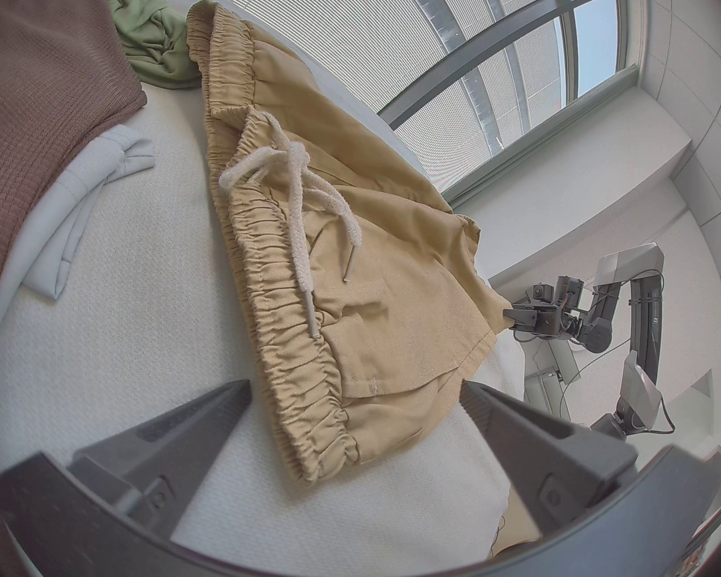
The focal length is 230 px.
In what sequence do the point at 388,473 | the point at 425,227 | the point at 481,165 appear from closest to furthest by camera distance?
the point at 388,473
the point at 425,227
the point at 481,165

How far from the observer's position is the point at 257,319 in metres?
0.080

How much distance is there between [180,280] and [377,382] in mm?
98

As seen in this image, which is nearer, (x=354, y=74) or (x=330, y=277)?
(x=330, y=277)

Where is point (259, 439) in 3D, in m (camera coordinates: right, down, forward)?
(-0.036, 0.056, 0.071)

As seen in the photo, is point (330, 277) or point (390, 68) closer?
point (330, 277)

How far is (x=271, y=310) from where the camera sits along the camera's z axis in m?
0.085

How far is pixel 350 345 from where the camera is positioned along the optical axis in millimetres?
106

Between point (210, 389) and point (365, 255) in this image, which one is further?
point (365, 255)

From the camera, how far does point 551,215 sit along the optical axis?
1536 millimetres

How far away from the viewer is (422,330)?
0.200 m

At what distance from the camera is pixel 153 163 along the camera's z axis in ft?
0.241

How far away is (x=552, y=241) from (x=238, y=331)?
7.376 ft

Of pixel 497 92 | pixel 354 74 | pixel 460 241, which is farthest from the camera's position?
pixel 497 92

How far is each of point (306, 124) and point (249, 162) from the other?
6.7 centimetres

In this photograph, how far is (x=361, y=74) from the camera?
94.0 centimetres

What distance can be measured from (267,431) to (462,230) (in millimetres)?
427

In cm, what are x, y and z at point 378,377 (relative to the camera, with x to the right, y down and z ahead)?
(0.9, 4.4, 11.1)

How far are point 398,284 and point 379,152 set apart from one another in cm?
12.3

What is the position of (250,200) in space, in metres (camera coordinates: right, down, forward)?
(-0.053, -0.041, 0.097)

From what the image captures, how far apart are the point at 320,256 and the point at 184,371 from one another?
0.267 ft

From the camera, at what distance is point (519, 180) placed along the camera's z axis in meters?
1.658

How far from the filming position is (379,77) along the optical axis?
989 millimetres
